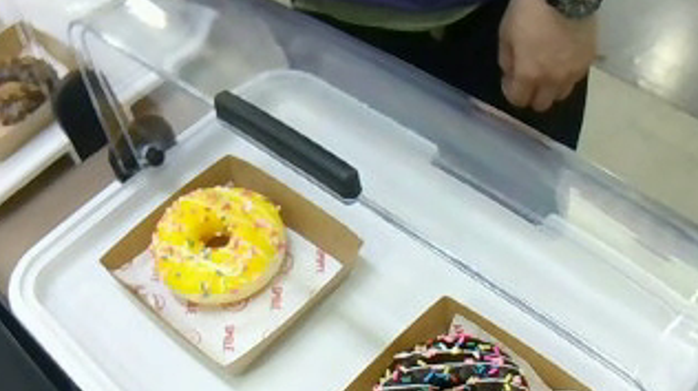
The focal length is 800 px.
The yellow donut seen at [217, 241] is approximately 3.6 inches in width.
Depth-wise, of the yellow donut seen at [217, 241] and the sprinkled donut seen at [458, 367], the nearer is the sprinkled donut.
